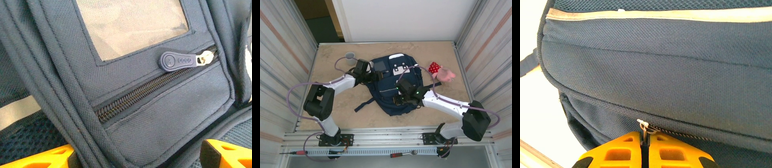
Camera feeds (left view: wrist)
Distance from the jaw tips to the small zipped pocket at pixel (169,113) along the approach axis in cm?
2.5 centimeters
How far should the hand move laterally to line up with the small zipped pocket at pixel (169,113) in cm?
1.8 centimeters right
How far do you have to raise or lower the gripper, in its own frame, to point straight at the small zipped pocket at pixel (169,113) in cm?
0.5 centimeters up
